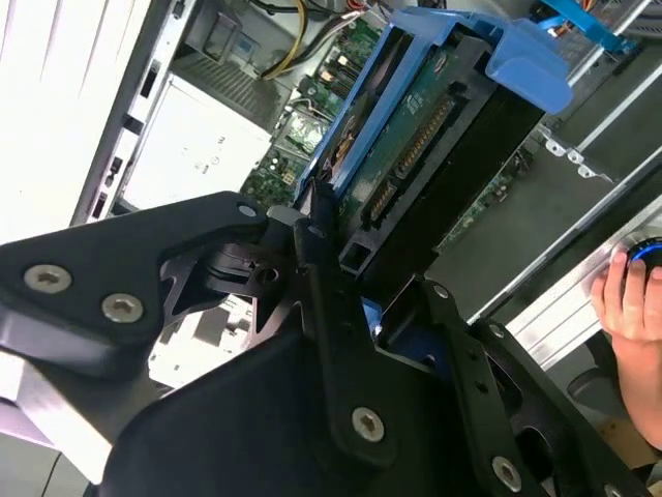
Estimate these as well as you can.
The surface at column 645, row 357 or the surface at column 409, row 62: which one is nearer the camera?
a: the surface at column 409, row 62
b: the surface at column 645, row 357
a
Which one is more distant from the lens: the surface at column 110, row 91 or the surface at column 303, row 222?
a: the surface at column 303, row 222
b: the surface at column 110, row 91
b
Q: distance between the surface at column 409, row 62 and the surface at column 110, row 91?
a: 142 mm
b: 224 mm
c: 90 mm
b
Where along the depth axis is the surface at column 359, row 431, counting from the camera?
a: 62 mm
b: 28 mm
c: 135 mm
a
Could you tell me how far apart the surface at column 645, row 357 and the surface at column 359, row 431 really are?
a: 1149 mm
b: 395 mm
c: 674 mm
c
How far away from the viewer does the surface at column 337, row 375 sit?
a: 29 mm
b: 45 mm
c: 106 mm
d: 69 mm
d
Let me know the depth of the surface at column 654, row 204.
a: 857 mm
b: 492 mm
b
